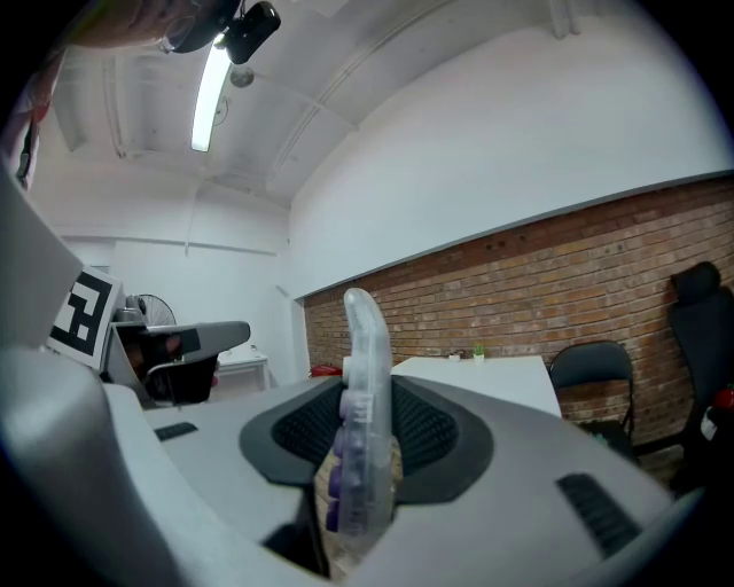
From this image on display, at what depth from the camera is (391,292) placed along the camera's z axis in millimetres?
1317

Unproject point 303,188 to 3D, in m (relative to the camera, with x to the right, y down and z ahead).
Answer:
(-0.945, -1.526, 2.268)

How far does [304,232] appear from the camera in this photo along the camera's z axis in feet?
6.985

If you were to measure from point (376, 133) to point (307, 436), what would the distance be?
1.928m

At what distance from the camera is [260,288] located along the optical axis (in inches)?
84.58

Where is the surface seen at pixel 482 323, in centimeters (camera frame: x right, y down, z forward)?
(64.1, 18.2, 85.0)

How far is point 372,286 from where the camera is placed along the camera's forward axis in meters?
1.460

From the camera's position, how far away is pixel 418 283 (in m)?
1.155

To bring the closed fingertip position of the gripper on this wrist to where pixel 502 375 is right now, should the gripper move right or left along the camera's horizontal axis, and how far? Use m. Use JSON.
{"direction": "right", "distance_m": 0.588}

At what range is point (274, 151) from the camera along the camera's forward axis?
5.552 ft

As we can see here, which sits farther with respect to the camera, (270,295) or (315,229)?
(270,295)

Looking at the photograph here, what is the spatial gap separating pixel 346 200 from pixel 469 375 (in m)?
1.639

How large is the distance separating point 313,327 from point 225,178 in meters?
2.539

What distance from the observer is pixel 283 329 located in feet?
7.402

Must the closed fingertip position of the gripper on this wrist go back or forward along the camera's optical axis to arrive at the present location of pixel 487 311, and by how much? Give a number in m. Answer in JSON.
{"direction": "forward", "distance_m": 0.726}

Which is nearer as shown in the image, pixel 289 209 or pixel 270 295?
pixel 270 295

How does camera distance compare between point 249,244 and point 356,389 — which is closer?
point 356,389

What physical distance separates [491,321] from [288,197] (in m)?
3.075

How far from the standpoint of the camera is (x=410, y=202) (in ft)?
3.411

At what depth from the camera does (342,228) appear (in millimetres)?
1542

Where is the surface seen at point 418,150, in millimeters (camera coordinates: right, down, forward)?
(354, -976, 981)

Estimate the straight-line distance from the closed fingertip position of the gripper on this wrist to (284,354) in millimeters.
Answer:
2519

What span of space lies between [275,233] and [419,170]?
224.6cm

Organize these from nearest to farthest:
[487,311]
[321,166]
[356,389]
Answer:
[356,389]
[487,311]
[321,166]

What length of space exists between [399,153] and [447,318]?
1.236 meters

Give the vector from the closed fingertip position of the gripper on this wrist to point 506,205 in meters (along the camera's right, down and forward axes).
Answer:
(0.679, -0.465, 0.544)

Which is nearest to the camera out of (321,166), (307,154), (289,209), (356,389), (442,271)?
(356,389)
